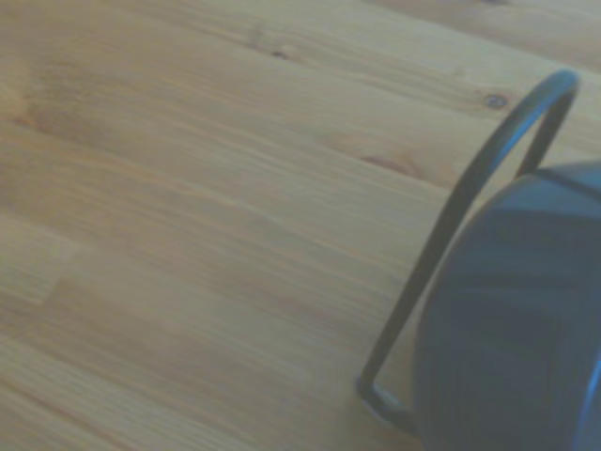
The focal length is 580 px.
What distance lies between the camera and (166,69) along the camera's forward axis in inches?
11.98

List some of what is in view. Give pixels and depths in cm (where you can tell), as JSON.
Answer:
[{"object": "bowl", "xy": [526, 319], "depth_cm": 12.8}, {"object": "rack", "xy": [451, 225]}]

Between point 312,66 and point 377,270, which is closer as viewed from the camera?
point 377,270

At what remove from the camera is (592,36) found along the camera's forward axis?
31.9cm

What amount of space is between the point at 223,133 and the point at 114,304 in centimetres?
9.8

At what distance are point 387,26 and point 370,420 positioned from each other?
0.21 meters

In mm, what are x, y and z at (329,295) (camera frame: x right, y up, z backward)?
(13, -28, -241)

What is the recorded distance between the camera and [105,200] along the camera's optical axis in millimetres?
264

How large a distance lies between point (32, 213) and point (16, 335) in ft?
0.19

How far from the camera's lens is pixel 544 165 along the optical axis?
0.904 feet

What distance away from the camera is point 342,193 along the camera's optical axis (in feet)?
0.88

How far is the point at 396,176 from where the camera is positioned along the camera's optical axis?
27.2cm

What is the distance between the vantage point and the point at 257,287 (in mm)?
243

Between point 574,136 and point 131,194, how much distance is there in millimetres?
214

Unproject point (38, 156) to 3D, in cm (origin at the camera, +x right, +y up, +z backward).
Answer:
(-12.3, 3.4, -27.6)

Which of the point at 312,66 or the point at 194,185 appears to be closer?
the point at 194,185

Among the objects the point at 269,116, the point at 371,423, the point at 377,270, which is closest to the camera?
the point at 371,423

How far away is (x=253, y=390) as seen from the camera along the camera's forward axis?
0.22 metres
